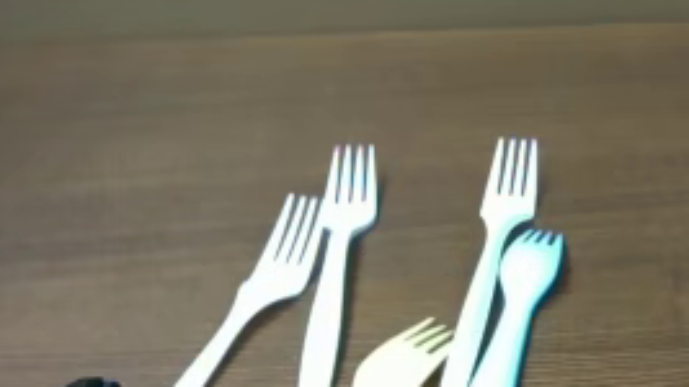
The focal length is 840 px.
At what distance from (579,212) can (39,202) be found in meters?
0.284

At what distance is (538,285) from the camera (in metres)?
0.363

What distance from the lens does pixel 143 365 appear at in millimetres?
371

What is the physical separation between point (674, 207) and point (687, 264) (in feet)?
0.145

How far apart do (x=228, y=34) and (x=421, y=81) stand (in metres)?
0.171

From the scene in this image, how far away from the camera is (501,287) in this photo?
37.3cm

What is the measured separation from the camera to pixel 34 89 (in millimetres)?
608

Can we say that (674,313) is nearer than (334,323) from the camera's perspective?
Yes

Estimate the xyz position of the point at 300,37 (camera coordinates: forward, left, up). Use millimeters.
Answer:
(631, 30, 115)

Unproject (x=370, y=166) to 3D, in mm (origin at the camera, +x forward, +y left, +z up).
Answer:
(468, -16, 15)

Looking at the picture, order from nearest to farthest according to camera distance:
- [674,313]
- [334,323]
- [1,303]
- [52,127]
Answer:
[674,313], [334,323], [1,303], [52,127]

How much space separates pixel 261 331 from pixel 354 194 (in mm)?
100

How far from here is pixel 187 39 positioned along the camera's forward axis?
65.0cm

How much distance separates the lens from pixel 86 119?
562mm

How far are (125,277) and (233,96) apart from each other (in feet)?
0.577

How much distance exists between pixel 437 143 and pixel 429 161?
1.9 cm

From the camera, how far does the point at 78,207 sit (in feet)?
1.568

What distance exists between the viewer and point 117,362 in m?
0.375

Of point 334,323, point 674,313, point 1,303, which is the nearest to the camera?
point 674,313

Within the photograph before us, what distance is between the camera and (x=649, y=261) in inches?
14.55

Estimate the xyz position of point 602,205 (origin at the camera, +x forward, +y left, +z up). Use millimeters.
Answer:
(410, -130, -7)

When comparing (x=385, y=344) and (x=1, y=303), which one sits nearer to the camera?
(x=385, y=344)

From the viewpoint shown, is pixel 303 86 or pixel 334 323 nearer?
pixel 334 323
